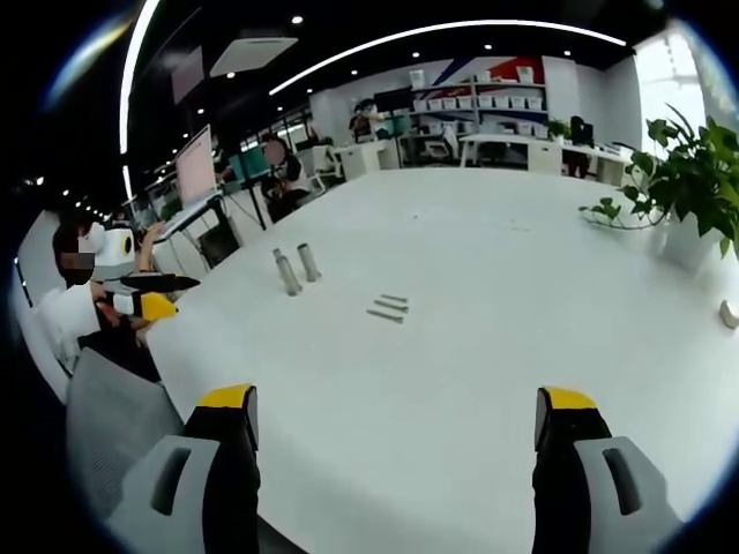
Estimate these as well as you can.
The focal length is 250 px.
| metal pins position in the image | (285,275) |
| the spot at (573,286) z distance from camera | 277 mm |
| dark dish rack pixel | no dark dish rack in view |
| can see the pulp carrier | no |
